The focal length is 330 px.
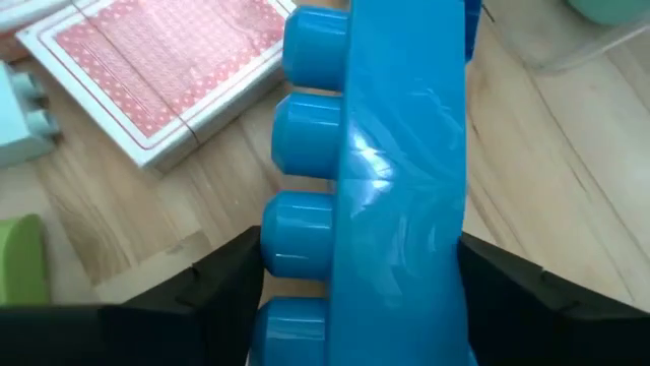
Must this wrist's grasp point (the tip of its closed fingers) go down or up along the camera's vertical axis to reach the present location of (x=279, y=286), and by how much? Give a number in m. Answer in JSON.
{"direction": "down", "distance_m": 0.022}

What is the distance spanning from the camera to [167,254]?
129 mm

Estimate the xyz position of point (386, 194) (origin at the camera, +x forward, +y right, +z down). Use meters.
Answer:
(0.092, 0.017, 0.003)

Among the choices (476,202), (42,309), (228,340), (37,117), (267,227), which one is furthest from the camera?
(476,202)

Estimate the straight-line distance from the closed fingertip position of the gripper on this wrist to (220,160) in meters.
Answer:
0.07

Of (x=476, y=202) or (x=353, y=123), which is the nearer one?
(x=353, y=123)

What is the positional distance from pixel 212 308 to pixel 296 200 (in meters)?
0.04

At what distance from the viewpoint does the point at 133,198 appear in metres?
0.13

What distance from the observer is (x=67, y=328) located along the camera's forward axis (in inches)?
1.39

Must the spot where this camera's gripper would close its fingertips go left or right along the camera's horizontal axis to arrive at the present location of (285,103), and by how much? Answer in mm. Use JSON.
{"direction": "left", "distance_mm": 22}

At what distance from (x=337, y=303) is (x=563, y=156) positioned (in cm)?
16.0

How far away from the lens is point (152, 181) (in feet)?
0.44

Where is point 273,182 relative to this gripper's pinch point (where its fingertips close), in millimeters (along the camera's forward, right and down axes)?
(33, -32, -20)

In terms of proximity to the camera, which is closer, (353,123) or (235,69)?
(353,123)

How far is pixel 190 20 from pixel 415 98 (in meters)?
0.10

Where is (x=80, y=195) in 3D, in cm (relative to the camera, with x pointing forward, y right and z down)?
(12.7, -9.5, 0.4)

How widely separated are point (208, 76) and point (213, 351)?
100 mm

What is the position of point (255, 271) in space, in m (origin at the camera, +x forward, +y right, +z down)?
(0.089, -0.019, 0.023)

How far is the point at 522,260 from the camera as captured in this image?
8.0 cm

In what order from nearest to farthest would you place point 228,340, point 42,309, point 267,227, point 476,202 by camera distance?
point 42,309, point 228,340, point 267,227, point 476,202

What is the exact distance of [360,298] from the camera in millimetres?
87

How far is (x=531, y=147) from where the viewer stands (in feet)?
0.56

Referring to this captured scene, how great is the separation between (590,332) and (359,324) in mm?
49

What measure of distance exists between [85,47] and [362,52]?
0.10 metres

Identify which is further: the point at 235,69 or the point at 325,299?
the point at 235,69

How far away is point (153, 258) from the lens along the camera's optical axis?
12.8 cm

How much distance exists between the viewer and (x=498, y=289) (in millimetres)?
75
